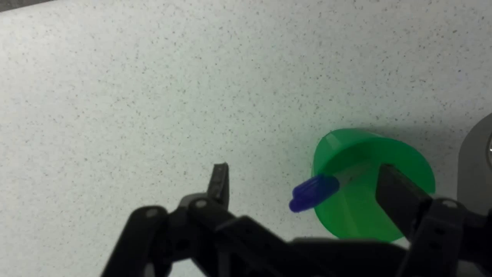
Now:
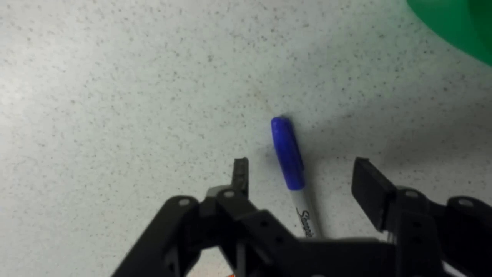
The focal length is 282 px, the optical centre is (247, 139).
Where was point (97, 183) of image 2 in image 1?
[72, 212]
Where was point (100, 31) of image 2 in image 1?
[126, 132]
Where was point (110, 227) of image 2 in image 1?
[64, 245]
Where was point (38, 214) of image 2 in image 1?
[10, 216]
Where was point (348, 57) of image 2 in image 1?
[259, 203]
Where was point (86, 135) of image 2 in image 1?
[82, 181]
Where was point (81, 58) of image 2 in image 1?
[106, 140]
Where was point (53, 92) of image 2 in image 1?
[75, 149]
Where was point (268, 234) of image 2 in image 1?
on the gripper
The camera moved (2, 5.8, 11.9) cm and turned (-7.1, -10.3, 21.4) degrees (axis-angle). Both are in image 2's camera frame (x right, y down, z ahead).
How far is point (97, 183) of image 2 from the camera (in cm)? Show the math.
In image 1: (72, 212)
Lens distortion: small
Corrected for the turn = (72, 212) rotated by (7.1, 10.3, -21.4) degrees = (166, 215)
Shift in x = 166 − 97 = 69 px
Pixels from centre = 166 − 247 = -81 px
Depth = (focal length × move right − pixels from centre × move ahead) / shift = (282 × 2 − (-81) × 11.9) / 69 = (564 − (-963.9)) / 69 = 1527.9 / 69 = 22.1 cm
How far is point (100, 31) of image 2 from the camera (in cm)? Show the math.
In image 1: (126, 132)
Lens distortion: small
Corrected for the turn = (126, 132) rotated by (7.1, 10.3, -21.4) degrees = (180, 132)
Shift in y = 132 − 31 = 101 px
Pixels from centre = 132 − 139 = -7 px
Depth = (focal length × move down − pixels from centre × move ahead) / shift = (282 × 5.8 − (-7) × 11.9) / 101 = (1635.6 − (-83.3)) / 101 = 1718.9 / 101 = 17.0 cm
